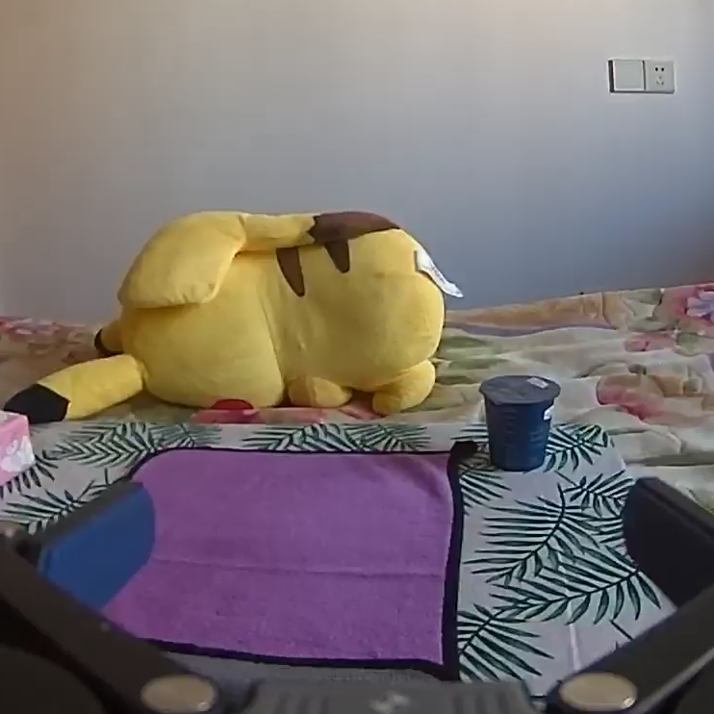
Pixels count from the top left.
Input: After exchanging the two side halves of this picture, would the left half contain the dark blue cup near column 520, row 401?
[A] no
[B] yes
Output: B
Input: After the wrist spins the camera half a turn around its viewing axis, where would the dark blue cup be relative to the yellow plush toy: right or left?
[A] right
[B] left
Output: B
